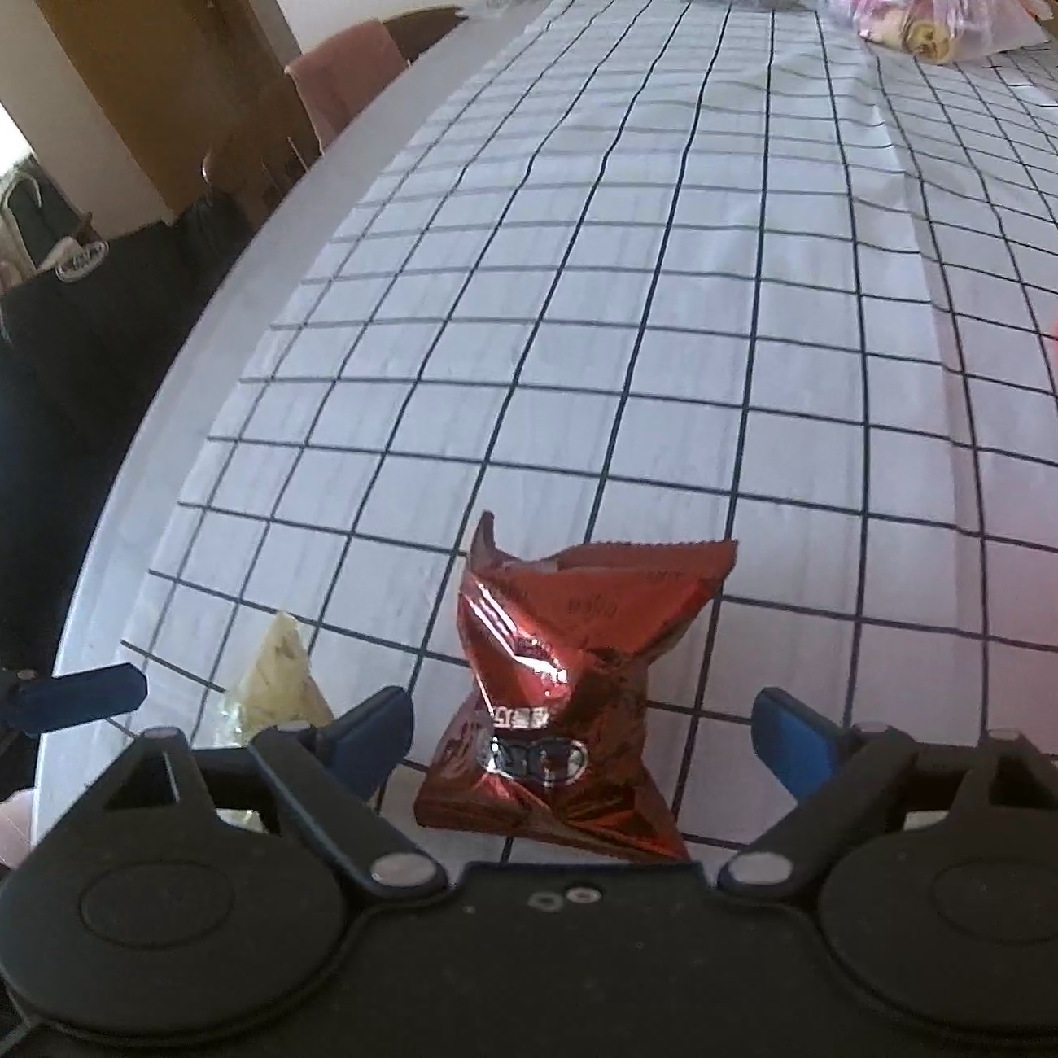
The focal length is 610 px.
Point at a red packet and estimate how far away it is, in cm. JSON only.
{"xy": [573, 700], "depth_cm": 13.1}
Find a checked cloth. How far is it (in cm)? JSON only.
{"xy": [679, 284], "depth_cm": 25.5}
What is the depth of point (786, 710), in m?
0.118
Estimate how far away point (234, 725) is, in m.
0.146
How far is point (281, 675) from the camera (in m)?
0.159
